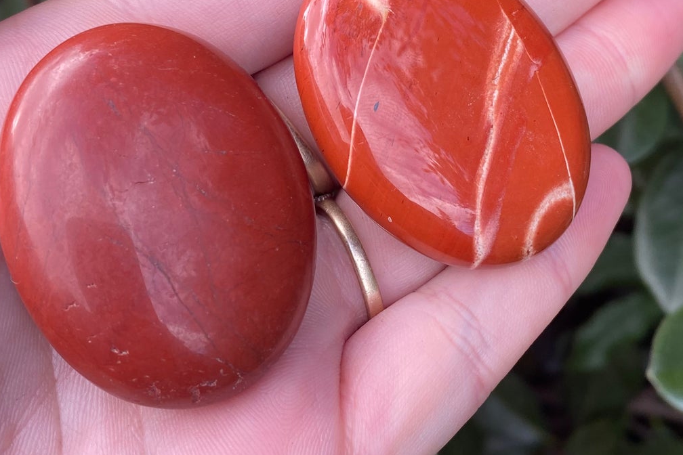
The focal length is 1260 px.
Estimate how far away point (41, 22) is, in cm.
19.8
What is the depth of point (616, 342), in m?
0.249
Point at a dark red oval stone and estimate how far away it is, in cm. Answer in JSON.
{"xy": [154, 216], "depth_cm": 17.3}
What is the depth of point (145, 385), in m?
0.173
